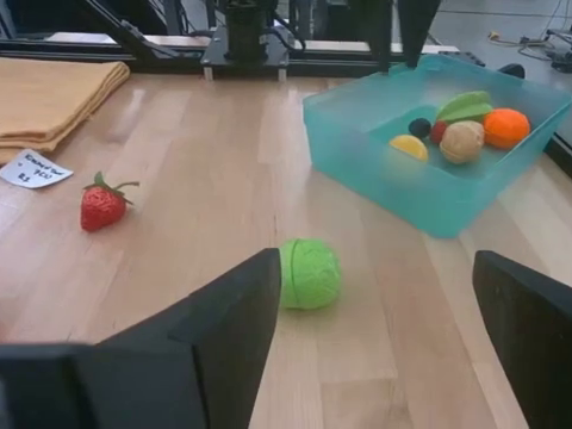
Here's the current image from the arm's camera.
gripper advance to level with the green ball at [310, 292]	11.8 centimeters.
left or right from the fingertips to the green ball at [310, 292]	Left.
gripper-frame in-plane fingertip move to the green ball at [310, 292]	Left: 3.0 centimeters; down: 8.0 centimeters.
